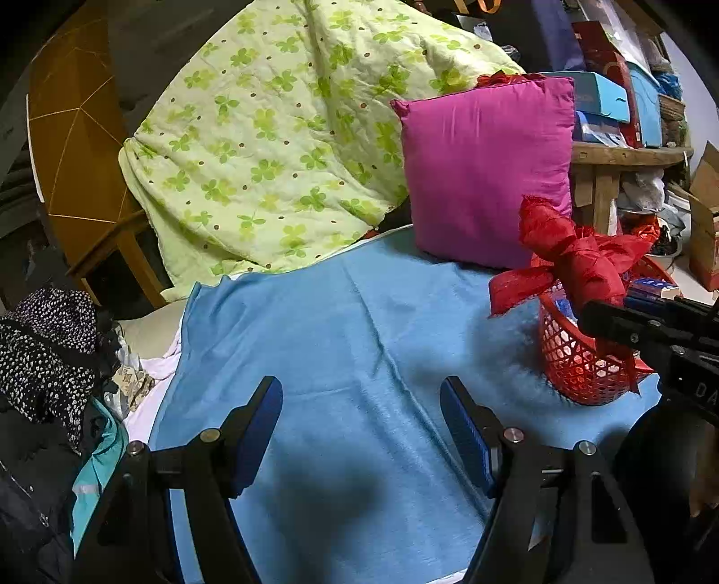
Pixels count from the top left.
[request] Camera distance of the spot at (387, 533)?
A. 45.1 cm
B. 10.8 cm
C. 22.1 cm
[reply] C
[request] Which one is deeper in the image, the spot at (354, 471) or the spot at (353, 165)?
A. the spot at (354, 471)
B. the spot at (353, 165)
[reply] B
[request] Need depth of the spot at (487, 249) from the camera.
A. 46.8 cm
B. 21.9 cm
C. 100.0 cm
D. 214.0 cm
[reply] A
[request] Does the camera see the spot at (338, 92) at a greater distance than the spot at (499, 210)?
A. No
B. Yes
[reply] B
